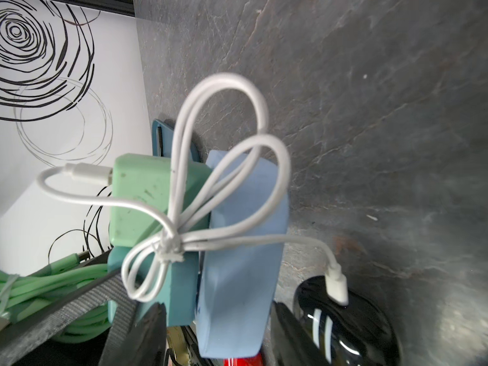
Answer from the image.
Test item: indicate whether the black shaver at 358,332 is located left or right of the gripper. right
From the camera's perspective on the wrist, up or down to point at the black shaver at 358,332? down
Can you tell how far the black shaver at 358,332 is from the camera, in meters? 0.113 meters
